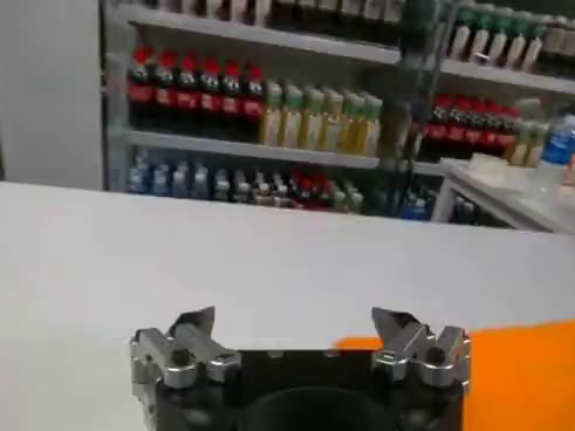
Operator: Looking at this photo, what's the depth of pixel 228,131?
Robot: roughly 131.8 cm
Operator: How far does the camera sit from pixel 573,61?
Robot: roughly 148.0 cm
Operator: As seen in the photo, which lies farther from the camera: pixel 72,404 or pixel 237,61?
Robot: pixel 237,61
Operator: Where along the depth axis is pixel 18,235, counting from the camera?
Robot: roughly 43.7 cm
